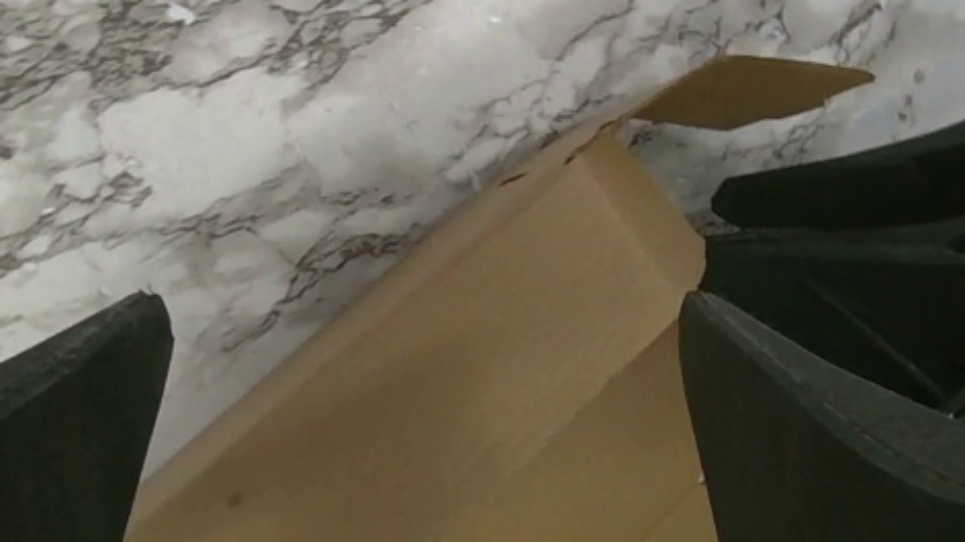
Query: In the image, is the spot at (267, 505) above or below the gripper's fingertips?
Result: Below
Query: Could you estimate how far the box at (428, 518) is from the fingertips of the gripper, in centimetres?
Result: Approx. 8 cm
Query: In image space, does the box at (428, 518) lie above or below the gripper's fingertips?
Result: Below
